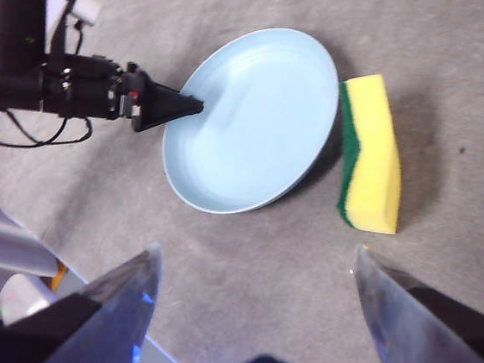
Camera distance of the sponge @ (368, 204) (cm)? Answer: 24.6
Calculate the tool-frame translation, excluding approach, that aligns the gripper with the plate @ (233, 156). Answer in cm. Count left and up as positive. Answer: (2.5, -4.8)
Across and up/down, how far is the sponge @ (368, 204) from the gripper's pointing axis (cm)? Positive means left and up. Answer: (-6.9, -3.0)
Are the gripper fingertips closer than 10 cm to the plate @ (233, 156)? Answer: nope
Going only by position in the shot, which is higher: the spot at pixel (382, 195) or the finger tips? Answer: the spot at pixel (382, 195)
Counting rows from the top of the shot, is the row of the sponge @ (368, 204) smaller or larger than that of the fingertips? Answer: smaller
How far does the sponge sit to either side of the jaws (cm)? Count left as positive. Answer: -6.9
